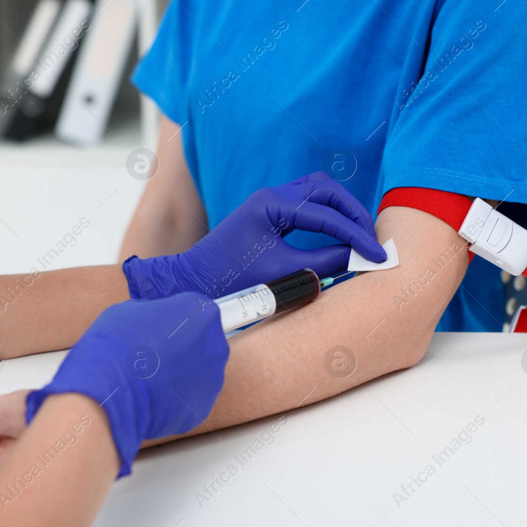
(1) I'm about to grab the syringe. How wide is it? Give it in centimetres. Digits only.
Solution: 2.0
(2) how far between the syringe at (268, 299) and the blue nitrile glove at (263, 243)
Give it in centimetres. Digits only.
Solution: 7.1
